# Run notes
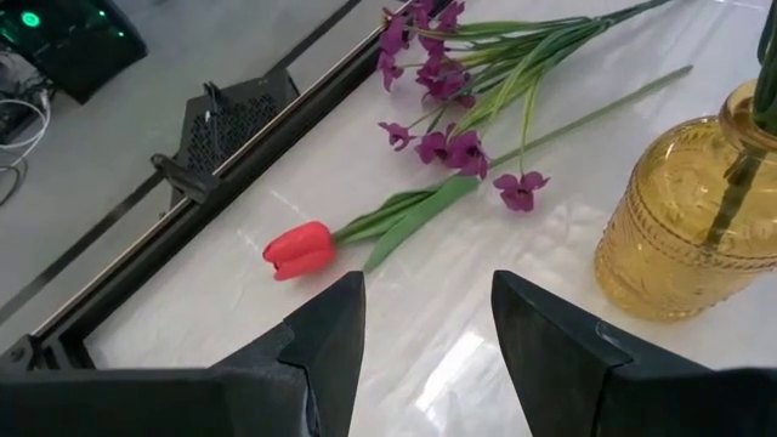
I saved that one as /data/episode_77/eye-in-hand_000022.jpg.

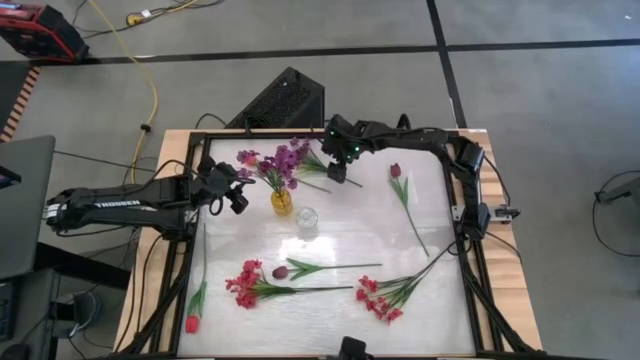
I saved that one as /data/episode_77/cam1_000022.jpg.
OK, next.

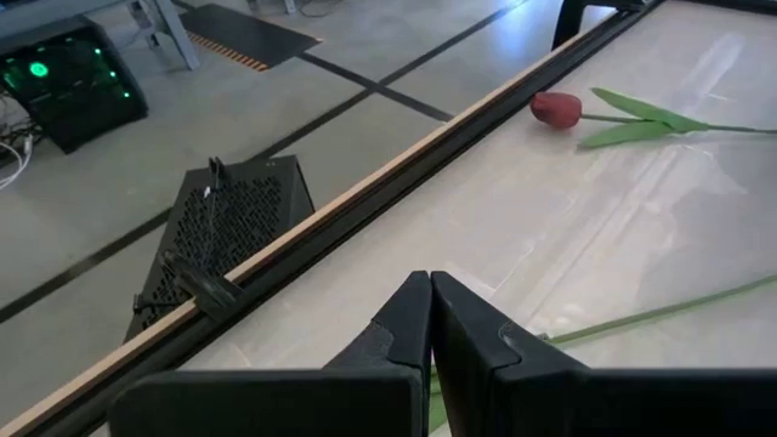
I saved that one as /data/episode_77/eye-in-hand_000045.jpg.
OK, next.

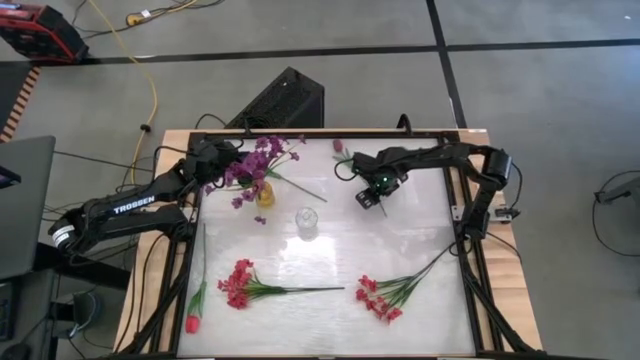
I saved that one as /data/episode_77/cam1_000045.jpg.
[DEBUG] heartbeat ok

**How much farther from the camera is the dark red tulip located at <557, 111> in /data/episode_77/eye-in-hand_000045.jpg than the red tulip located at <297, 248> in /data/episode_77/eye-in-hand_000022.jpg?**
0.109 metres

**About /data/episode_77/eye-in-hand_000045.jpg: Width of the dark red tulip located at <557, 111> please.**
0.046 metres

